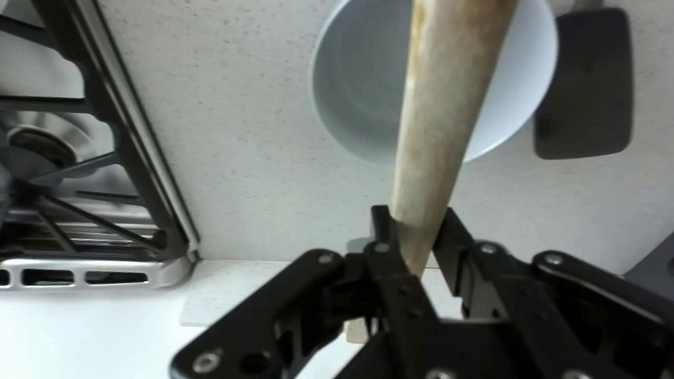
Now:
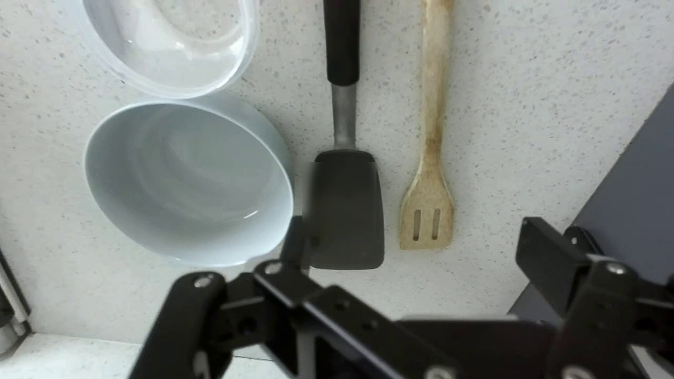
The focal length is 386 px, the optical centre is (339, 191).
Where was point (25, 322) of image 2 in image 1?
[196, 250]
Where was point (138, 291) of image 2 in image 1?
[306, 210]
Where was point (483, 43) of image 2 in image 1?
out of view
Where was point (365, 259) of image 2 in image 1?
[606, 142]
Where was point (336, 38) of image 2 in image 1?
out of view
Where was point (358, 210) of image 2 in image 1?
[600, 86]
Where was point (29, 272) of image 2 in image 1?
[201, 201]
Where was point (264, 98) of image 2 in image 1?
out of view
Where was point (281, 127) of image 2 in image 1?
out of view
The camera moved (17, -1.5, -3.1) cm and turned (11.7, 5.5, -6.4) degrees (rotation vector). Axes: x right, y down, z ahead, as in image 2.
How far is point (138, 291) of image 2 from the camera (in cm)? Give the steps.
In image 1: (306, 210)
Lens distortion: small
With the camera's turn undone = (306, 210) rotated by (-11.7, -5.5, 6.4) degrees = (260, 285)
Disparity in x = 260 - 138 = 122 px
Pixels from centre = 260 - 339 = -79 px
Depth = (focal length * move right - pixels from centre * move ahead) / disparity = (386 * 17 - (-79) * (-3.1)) / 122 = (6562 - 244.9) / 122 = 6317.1 / 122 = 51.8 cm
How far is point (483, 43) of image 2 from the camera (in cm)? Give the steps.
In image 1: out of view, so can't triangulate
Depth ~ 31.8 cm
